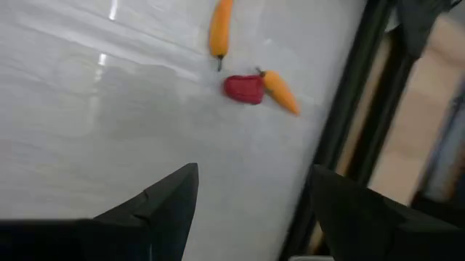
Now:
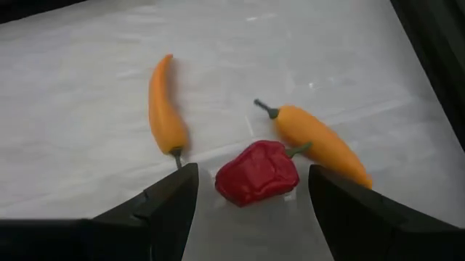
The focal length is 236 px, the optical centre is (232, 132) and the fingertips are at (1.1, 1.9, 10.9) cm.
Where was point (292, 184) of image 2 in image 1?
[258, 102]
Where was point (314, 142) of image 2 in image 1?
[275, 91]
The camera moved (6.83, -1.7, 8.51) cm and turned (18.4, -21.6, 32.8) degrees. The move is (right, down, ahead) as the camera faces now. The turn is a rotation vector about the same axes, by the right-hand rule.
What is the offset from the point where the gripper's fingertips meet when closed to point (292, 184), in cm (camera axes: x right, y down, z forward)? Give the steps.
In image 1: (258, 102)
Lens distortion: small
With the camera's turn undone = (258, 102) rotated by (-18.4, 21.6, -32.8) degrees = (351, 138)
Shift in x = 351 - 292 = 59 px
Pixels from centre = 351 - 232 = 119 px
Depth = (focal length * move right - pixels from centre * move ahead) / shift = (236 * 6.83 - 119 * 8.51) / 59 = (1611.88 - 1012.69) / 59 = 599.19 / 59 = 10.2 cm
Right of the camera = (x - centre x) * depth / focal length = (292 - 232) * 10.2 / 236 = 2.6 cm
Down from the camera = (y - centre y) * depth / focal length = (184 - 132) * 10.2 / 236 = 2.2 cm
Offset = (right, down, depth) - fingertips = (2.6, 2.2, 10.2) - (1.1, 1.9, 10.9) = (1.5, 0.3, -0.7) cm
Would the fingertips close on that exact spot? yes
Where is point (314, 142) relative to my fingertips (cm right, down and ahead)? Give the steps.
In image 1: (275, 91)
Lens distortion: small
With the camera's turn undone = (275, 91) rotated by (-18.4, 21.6, -32.8) degrees = (360, 118)
Shift in x = 360 - 314 = 46 px
Pixels from centre = 360 - 232 = 128 px
Depth = (focal length * move right - pixels from centre * move ahead) / shift = (236 * 6.83 - 128 * 8.51) / 46 = (1611.88 - 1089.28) / 46 = 522.6 / 46 = 11.4 cm
Right of the camera = (x - centre x) * depth / focal length = (314 - 232) * 11.4 / 236 = 4.0 cm
Down from the camera = (y - centre y) * depth / focal length = (142 - 132) * 11.4 / 236 = 0.5 cm
Offset = (right, down, depth) - fingertips = (4.0, 0.5, 11.4) - (1.1, 1.9, 10.9) = (2.9, -1.4, 0.5) cm
Would the fingertips close on that exact spot? maybe
